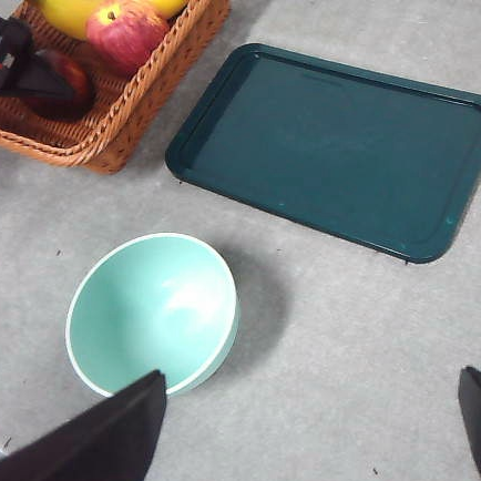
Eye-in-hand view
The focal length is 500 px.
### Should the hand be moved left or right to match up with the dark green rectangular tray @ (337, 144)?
Right

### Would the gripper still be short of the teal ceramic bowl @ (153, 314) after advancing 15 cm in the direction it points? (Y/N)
Y

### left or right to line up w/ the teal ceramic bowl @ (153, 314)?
Left

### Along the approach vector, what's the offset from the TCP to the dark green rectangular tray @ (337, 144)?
341 mm

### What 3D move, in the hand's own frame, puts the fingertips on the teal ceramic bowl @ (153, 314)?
Left 127 mm, down 109 mm, forward 253 mm

